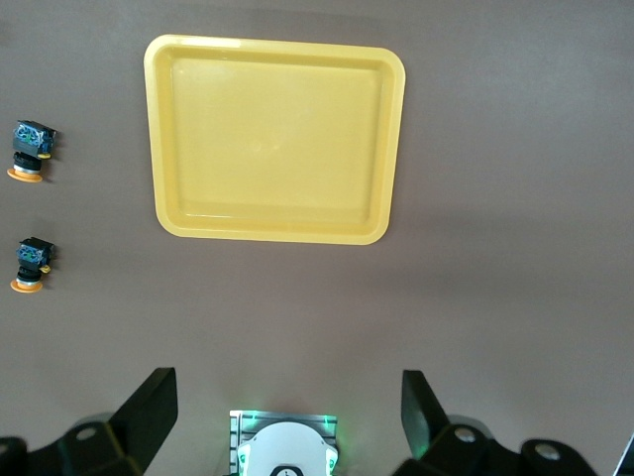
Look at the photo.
Give me the depth of pixel 481,290.
Answer:
0.627 m
I'd like to know the distance between pixel 108,276 and pixel 95,331.
Answer:
0.109 m
How far does pixel 521,442 sit from pixel 451,280?
Answer:
0.394 m
Compute the depth of pixel 451,280 in camera coordinates.
Answer:
0.620 m
